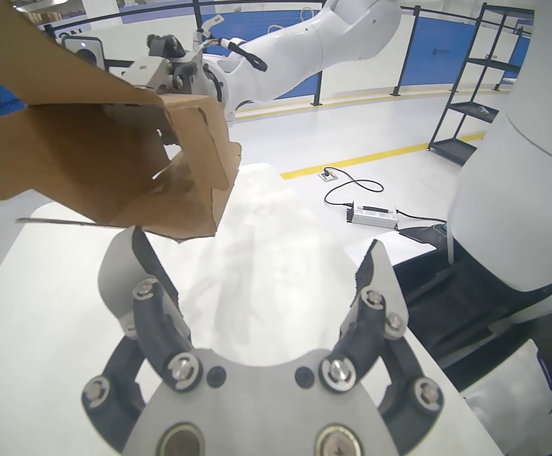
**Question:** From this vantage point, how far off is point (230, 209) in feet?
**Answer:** 1.4

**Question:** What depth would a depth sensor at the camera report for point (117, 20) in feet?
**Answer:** 5.9

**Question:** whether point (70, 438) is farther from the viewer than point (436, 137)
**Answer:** Nope

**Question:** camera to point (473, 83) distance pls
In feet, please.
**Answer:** 10.7

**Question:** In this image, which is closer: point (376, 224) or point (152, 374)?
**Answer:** point (152, 374)

